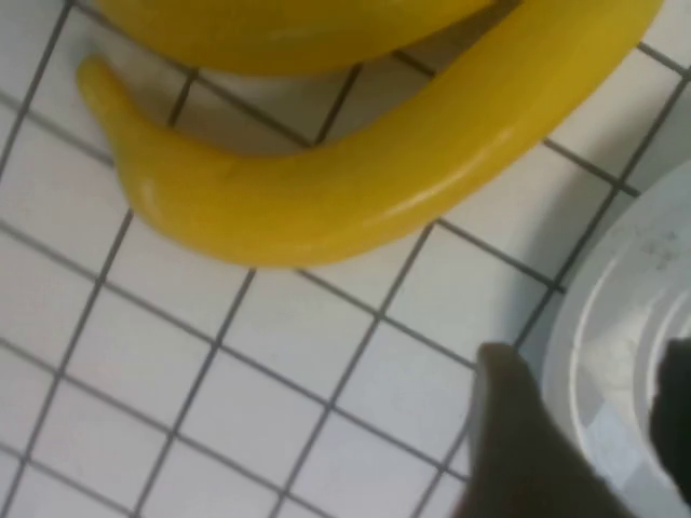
How much distance separates the camera from point (419,190)? In cm, please. Number only.
19.4
Would you say point (473,138) or point (390,283) is farther from the camera?
point (390,283)
What's the camera's distance to point (466,272)? In cm, please. Number only.
23.8
Check: point (347,381) nearer than 10 cm to camera?
Nope.
What's the z-distance of point (177,257) from the camera? In cm, please. Number only.
24.6
If you stretched a string from point (347,381) straight to point (419,190), how long would it be? In cm, please. Number only.
8.9
